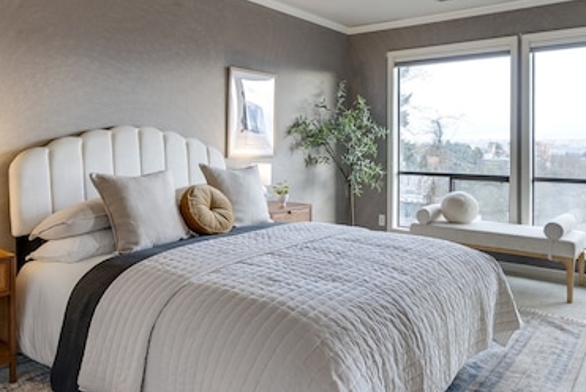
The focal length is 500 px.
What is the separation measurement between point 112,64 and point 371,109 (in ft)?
10.7

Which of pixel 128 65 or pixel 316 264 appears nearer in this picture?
pixel 316 264

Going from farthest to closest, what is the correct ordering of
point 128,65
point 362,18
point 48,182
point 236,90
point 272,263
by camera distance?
point 362,18 > point 236,90 > point 128,65 > point 48,182 > point 272,263

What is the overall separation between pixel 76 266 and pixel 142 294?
2.43ft

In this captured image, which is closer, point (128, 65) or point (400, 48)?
point (128, 65)

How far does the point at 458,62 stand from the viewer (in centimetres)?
545

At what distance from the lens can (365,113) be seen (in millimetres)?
5775

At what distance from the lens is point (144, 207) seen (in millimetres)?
2911

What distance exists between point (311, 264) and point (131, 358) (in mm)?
911

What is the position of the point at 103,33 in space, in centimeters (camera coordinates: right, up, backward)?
(-134, 115, -363)

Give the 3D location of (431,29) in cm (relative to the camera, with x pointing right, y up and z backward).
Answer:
(153, 183, -550)

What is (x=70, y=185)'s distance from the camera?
3.30m

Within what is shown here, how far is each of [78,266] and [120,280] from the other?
1.65 feet

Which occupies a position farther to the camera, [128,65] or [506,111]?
[506,111]

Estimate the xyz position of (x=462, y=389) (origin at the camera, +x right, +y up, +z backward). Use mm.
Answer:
(907, -1038, -2640)

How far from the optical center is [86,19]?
3.54 meters

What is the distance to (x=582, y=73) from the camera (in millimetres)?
4670

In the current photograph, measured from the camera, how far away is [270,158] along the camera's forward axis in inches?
203

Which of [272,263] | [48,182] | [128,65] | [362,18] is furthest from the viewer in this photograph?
[362,18]

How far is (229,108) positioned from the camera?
459cm

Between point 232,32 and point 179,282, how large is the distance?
307 cm

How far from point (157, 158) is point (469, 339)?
2.51 meters

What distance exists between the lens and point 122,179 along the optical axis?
296 cm
